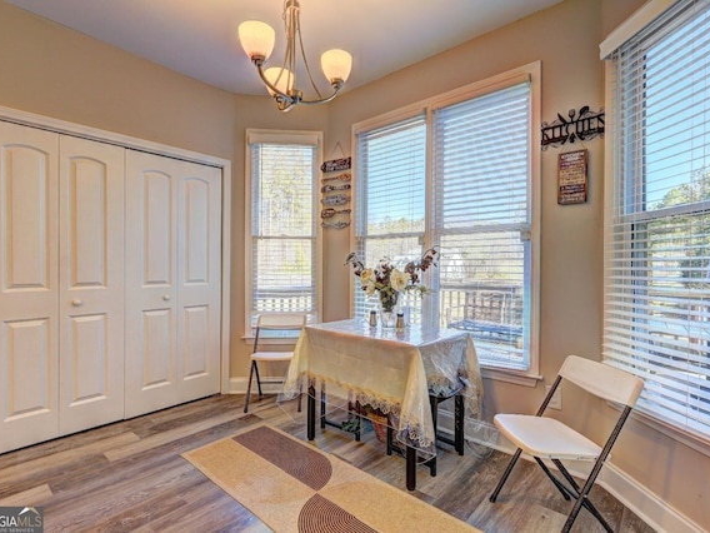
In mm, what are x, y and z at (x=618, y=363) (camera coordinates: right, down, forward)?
(1419, 522, 1950)

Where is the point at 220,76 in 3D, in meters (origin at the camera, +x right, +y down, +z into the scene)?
(-1.15, -1.63, 3.20)

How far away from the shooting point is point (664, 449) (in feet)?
5.54

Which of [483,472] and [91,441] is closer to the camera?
[483,472]

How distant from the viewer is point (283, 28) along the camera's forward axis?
8.21ft

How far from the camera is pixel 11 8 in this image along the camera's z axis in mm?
2367

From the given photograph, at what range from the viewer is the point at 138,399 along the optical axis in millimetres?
2971

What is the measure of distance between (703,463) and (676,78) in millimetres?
1709

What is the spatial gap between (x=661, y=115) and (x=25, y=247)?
3730mm

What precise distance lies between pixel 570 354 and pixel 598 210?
87 centimetres

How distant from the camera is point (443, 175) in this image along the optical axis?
2.79 meters

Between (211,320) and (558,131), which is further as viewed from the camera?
(211,320)

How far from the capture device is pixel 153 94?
3.02 metres

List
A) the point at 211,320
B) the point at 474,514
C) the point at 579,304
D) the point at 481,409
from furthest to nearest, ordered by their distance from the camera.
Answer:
the point at 211,320, the point at 481,409, the point at 579,304, the point at 474,514

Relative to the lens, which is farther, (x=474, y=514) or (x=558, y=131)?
(x=558, y=131)

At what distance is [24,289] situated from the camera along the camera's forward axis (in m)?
2.43

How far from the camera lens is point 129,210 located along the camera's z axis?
2882 millimetres

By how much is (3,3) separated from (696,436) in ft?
14.3

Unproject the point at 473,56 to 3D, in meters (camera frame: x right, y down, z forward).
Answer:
(0.85, -1.51, 2.63)

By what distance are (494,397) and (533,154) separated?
64.3 inches

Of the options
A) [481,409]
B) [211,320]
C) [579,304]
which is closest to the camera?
[579,304]

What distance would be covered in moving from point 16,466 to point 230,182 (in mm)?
2495

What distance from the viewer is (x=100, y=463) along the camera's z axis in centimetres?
228
